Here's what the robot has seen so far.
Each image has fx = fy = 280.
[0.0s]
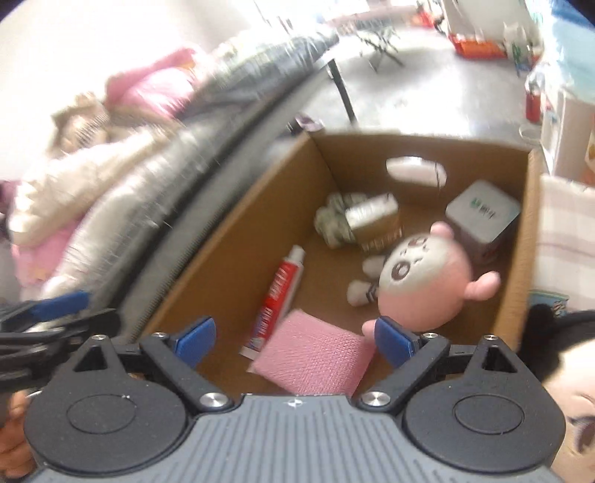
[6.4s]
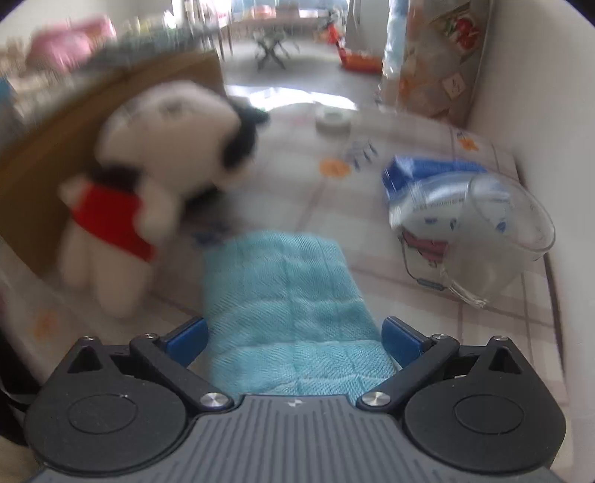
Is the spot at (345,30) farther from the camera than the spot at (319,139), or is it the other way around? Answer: The spot at (345,30)
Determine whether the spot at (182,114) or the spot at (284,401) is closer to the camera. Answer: The spot at (284,401)
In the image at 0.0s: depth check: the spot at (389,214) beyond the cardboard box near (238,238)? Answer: No
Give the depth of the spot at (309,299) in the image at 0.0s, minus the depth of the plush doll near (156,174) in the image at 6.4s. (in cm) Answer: 14.3 cm
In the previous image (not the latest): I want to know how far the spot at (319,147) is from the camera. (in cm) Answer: About 35.2 cm
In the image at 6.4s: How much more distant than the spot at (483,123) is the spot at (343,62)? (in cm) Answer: About 135.6 cm
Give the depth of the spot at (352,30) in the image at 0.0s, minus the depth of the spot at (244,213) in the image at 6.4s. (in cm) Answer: 142.8 cm
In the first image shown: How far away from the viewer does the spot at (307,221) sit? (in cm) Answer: About 37.3 cm
